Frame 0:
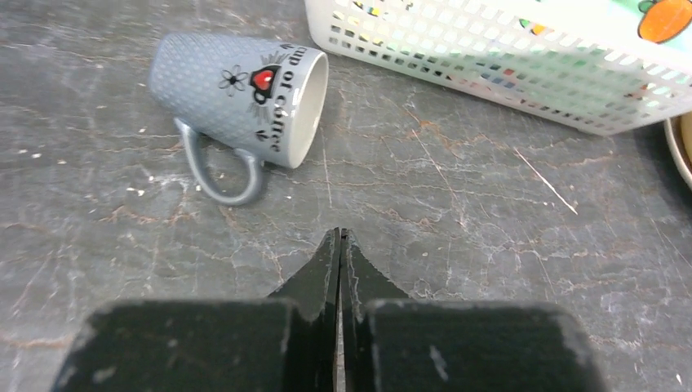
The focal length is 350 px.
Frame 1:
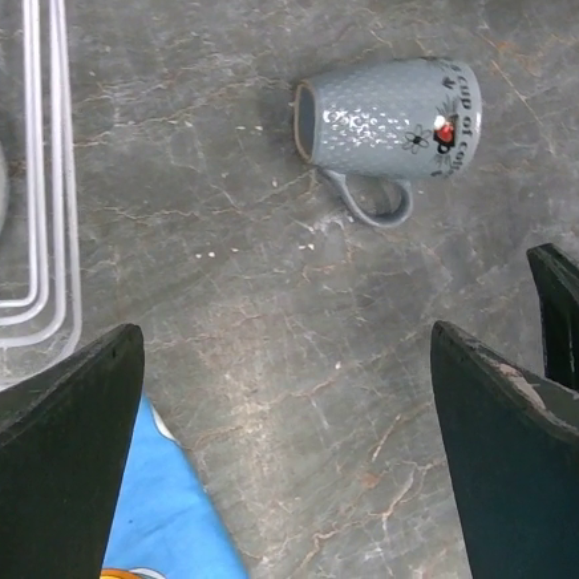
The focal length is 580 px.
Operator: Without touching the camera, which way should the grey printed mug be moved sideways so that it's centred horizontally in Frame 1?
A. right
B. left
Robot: B.
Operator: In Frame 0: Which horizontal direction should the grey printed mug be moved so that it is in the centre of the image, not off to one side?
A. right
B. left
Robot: A.
